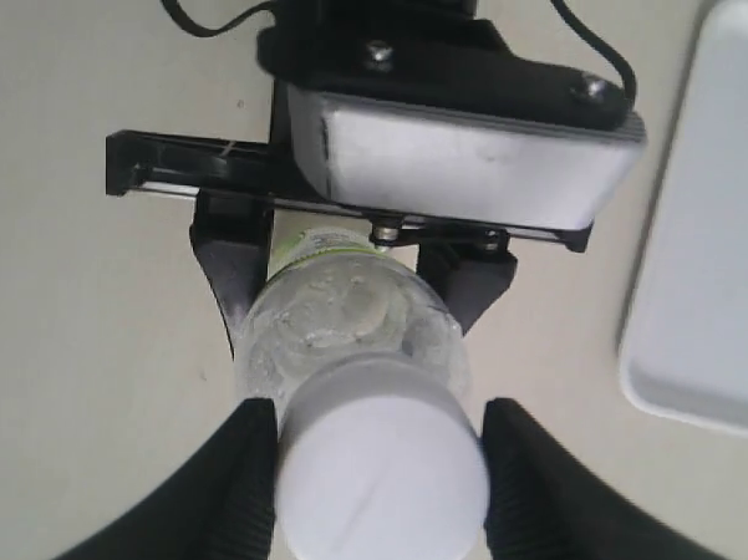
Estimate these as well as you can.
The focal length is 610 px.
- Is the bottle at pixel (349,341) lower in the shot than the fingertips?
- No.
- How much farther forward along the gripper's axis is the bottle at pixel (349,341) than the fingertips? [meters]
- 0.033m in the pointing direction.
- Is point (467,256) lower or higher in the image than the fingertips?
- In the image, point (467,256) appears higher than the fingertips.
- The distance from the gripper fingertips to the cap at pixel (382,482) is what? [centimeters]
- Close to 1.9cm.
